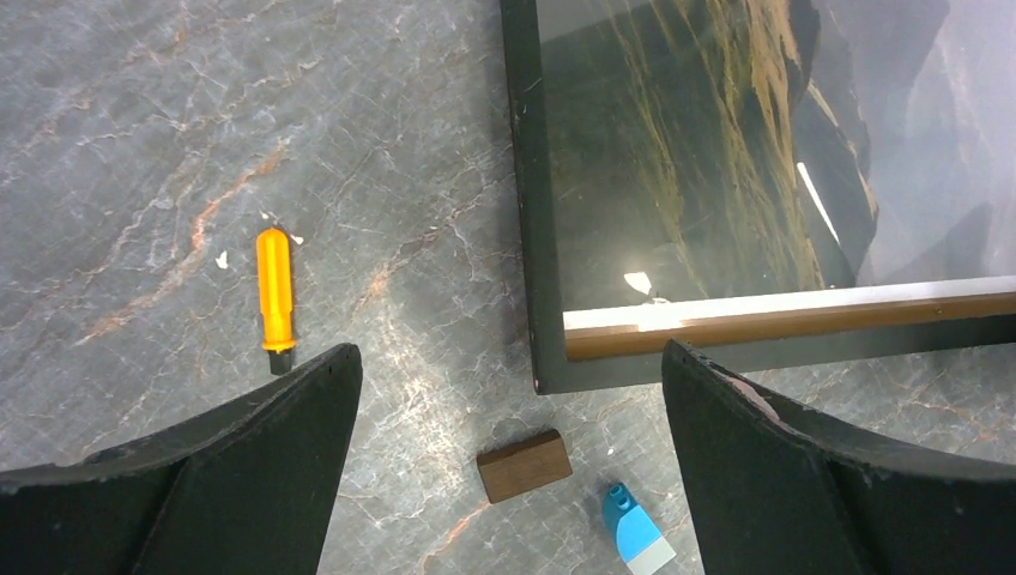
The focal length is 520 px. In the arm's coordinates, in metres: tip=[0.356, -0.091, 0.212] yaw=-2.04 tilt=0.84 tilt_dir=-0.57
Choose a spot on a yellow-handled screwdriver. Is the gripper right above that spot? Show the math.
Yellow-handled screwdriver: pixel (273, 240)
Where the gripper would land: (477, 302)
Error right in the picture ≈ -0.124 m
Error up in the picture ≈ 0.040 m
Picture right, in the arm's axes = (cos(yaw), sin(yaw)) = (cos(-2.04), sin(-2.04)) = (-0.452, -0.892)
Picture up, in the arm's axes = (-sin(yaw), cos(yaw)) = (0.892, -0.452)
Move = error right × picture right + error up × picture up = -0.124 × (-0.452, -0.892) + 0.040 × (0.892, -0.452) = (0.092, 0.093) m
Target = tip + move = (0.356, -0.091) + (0.092, 0.093) = (0.448, 0.002) m
Distance to move = √(0.092² + 0.093²) = 0.131 m
Lined up (within 0.02 m)? 0.131 ≥ 0.02, so no
